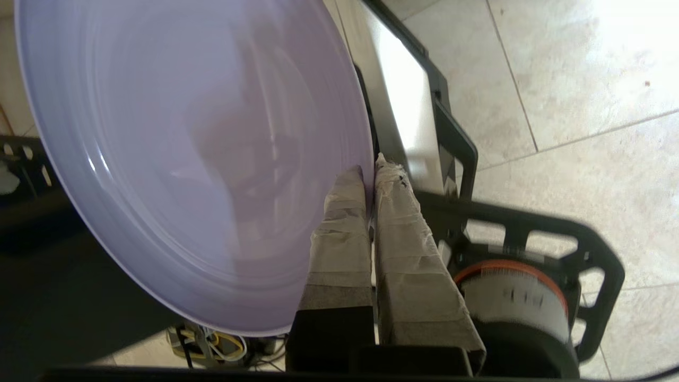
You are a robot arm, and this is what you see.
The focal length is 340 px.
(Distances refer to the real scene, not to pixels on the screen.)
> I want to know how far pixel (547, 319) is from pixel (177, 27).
0.278 meters
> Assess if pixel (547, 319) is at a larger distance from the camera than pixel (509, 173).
no
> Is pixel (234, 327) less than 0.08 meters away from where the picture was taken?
no
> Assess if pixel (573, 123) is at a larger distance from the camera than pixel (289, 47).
yes
